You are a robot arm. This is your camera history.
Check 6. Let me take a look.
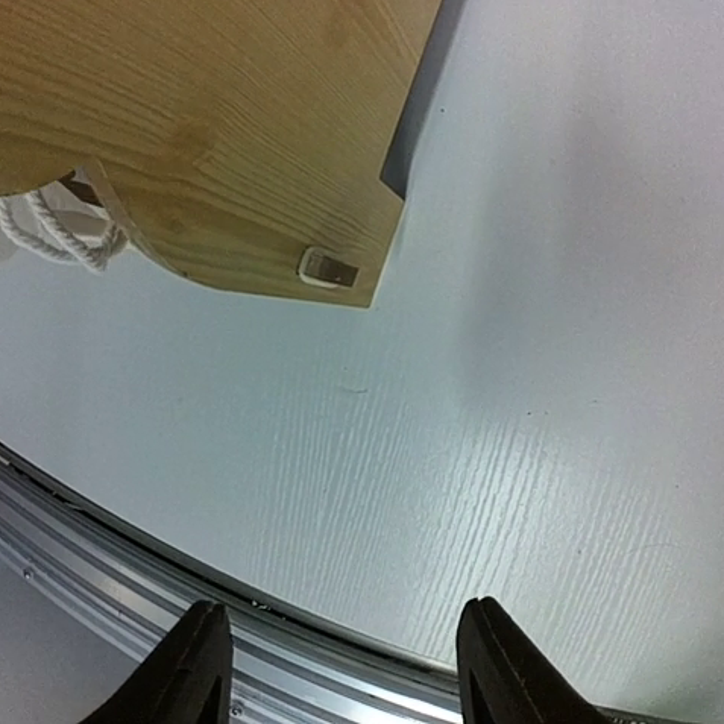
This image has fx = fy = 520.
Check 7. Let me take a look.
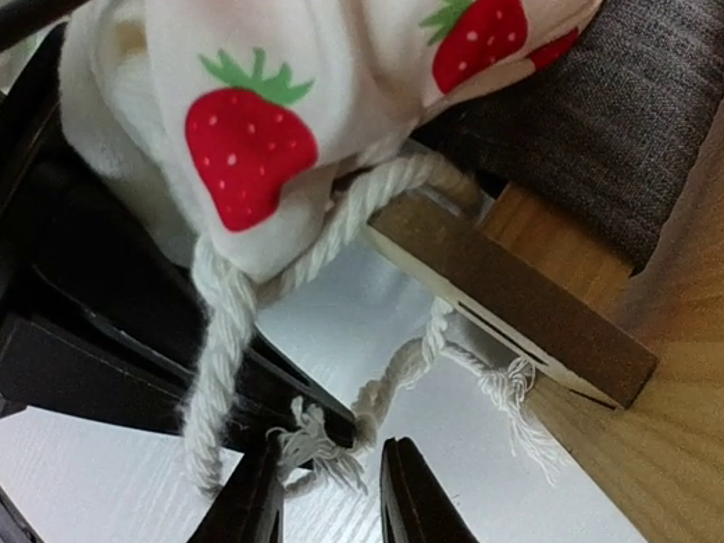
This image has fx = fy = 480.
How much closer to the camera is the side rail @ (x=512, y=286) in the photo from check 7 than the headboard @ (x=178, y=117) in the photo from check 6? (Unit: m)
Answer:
0.049 m
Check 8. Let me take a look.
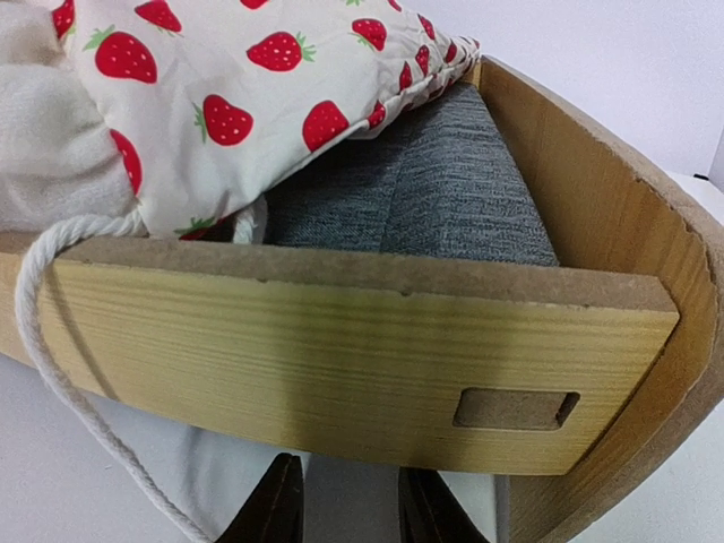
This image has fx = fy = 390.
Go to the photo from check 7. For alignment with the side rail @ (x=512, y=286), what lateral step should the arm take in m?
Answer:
right 0.027 m
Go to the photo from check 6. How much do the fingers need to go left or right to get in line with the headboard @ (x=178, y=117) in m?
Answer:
left 0.041 m
